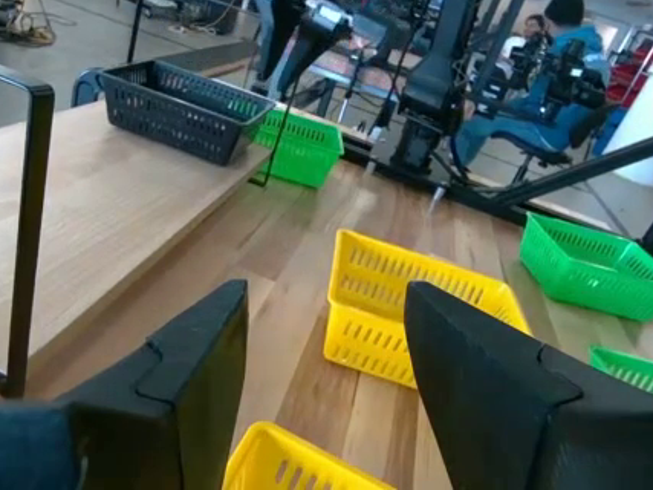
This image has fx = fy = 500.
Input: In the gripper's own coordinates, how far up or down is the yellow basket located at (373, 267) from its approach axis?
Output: down by 131 mm
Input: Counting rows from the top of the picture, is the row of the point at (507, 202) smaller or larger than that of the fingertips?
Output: smaller
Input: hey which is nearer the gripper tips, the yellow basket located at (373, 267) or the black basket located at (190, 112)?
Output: the yellow basket
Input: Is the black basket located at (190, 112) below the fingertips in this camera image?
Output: no
